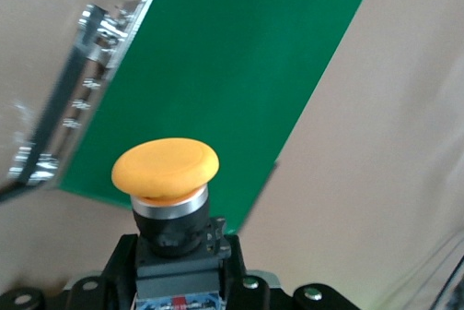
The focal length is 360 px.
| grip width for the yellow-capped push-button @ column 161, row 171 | 3.8 cm |
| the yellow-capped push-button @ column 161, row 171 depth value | 12.4 cm |
